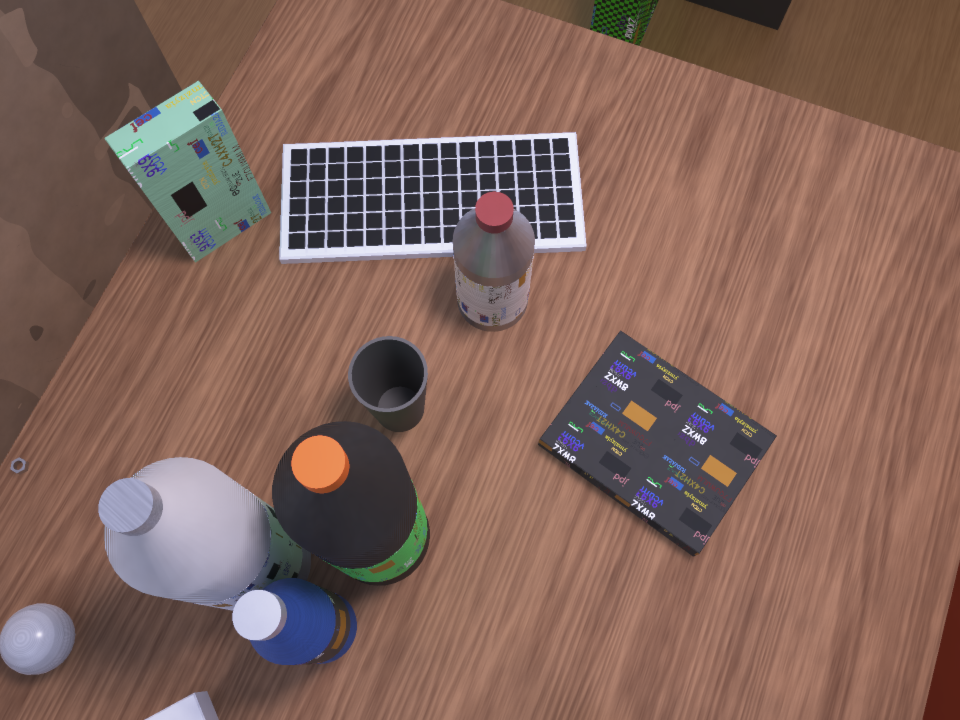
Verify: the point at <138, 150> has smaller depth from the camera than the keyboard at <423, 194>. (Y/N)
Y
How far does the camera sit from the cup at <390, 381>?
812 mm
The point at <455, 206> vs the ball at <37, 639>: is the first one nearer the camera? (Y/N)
N
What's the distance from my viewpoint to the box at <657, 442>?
788 mm
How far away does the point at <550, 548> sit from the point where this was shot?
783 mm
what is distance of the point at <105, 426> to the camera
821 mm
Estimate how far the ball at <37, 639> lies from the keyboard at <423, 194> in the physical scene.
520 mm
